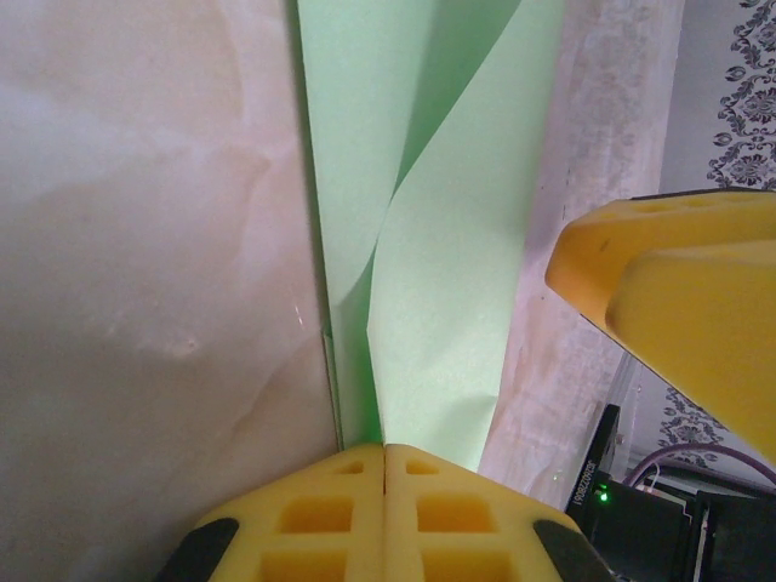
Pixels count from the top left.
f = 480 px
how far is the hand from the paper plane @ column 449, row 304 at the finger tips It's 42 mm.
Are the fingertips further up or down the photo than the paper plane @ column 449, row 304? The fingertips are further down in the photo.
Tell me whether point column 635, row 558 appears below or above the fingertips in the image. Point column 635, row 558 appears below the fingertips in the image.
